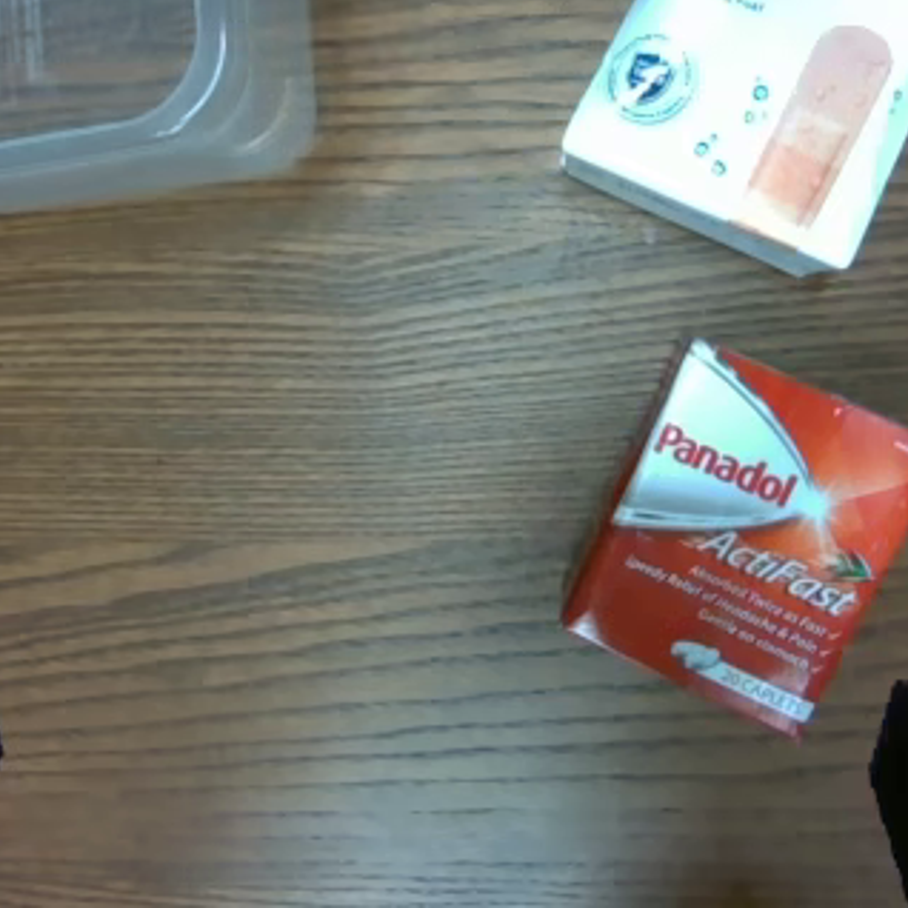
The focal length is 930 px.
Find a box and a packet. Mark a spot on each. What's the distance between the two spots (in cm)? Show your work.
Box: at (778, 483), depth ≈ 23.9 cm
Packet: at (803, 7), depth ≈ 22.0 cm
Gap in the image plane ≈ 11.6 cm
Depth gap = 23.9 − 22.0 = 1.9 cm
Distance = √(gap in the image plane² + depth gap²) = √(11.6² + 1.9²) = 11.8 cm
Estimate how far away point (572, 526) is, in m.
0.281
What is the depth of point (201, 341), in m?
0.300
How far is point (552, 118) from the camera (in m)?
0.273
